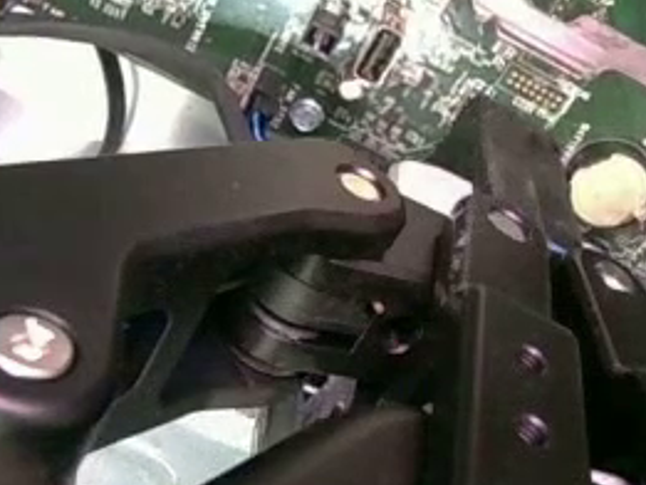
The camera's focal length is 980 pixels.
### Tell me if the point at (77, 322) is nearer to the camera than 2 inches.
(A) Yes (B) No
B

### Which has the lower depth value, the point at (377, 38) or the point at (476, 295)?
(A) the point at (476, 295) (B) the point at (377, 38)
A

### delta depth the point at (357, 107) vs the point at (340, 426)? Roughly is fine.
6 inches.

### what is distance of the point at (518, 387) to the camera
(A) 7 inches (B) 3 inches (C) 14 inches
B

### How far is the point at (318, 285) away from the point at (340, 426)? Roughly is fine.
1 inch.

